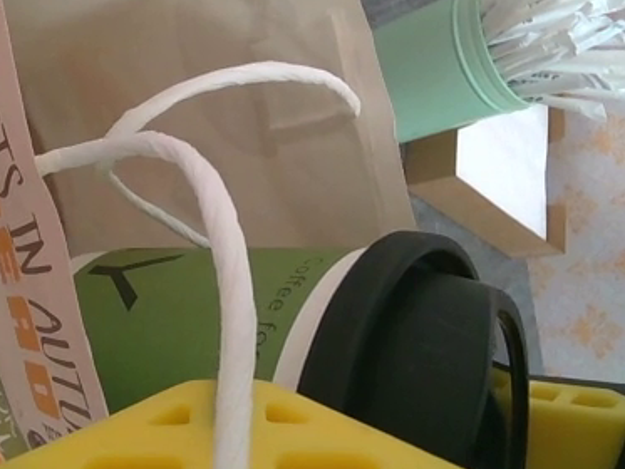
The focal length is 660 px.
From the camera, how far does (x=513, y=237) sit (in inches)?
28.53

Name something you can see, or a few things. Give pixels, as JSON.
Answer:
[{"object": "printed paper bag", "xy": [176, 2]}, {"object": "black-lidded dark green paper cup", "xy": [134, 345]}]

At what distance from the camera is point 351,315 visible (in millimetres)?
125

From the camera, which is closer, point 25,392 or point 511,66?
point 25,392

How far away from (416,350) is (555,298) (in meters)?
0.780

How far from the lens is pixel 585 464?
0.165 m

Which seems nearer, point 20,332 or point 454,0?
point 20,332

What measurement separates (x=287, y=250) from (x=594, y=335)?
0.753 metres

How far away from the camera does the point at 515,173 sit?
0.735 metres

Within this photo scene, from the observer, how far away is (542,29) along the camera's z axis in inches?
17.29

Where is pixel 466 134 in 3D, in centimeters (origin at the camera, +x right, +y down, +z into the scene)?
(14.5, -9.6, 65.0)

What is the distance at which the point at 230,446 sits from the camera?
71mm

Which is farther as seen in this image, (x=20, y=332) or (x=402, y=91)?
(x=402, y=91)

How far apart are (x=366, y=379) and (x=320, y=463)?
0.165 feet

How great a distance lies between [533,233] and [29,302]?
0.648 metres

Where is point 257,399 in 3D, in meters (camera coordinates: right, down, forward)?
(-0.007, 0.021, 0.085)

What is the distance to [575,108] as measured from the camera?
491 millimetres

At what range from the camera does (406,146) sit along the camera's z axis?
2.170ft
